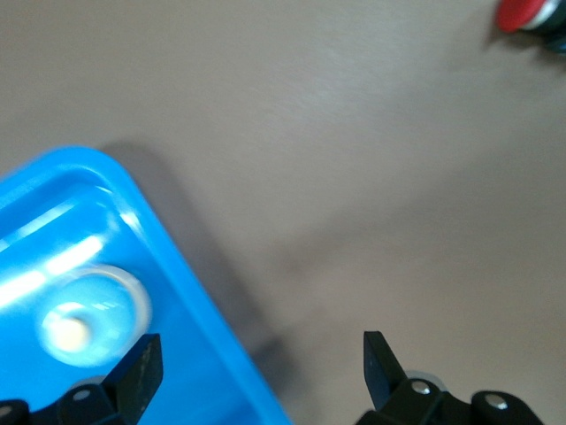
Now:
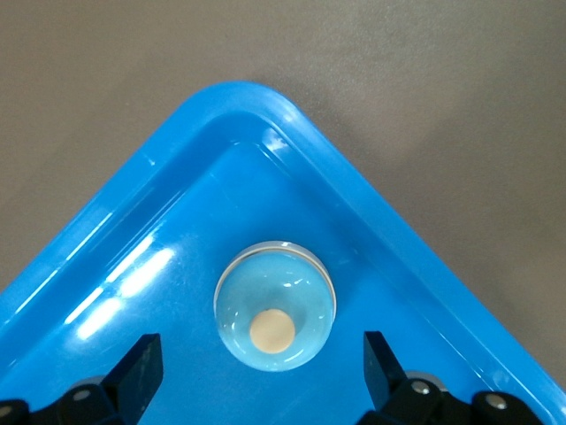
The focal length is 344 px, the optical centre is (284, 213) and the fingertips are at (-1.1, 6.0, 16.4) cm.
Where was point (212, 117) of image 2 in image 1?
[66, 168]
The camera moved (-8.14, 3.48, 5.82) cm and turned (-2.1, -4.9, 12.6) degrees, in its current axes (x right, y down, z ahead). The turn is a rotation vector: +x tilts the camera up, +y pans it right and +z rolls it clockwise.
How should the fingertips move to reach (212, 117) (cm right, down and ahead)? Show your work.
Match in image 1: (66, 168)
Lens distortion: small
Corrected for the turn = (66, 168) rotated by (2.1, 4.9, -12.6) degrees = (99, 201)
Parallax in x = 99 − 212 = -113 px
Pixels from centre = 99 − 284 = -185 px
Depth = (focal length × move right − pixels from centre × move ahead) ÷ parallax = (344 × (-8.14) − (-185) × 5.82) ÷ (-113) = (-2800.16 − (-1076.7)) ÷ (-113) = -1723.46 ÷ (-113) = 15.3 cm
Right of the camera = (x − centre x) × depth ÷ focal length = (212 − 284) × 15.3 ÷ 344 = -3.2 cm
Down from the camera = (y − centre y) × depth ÷ focal length = (117 − 213) × 15.3 ÷ 344 = -4.3 cm
From the fingertips = (right, down, depth) − fingertips = (-3.2, -4.3, 15.3) − (-1.1, 6.0, 16.4) = (-2.1, -10.3, -1.1) cm
Between the fingers? no
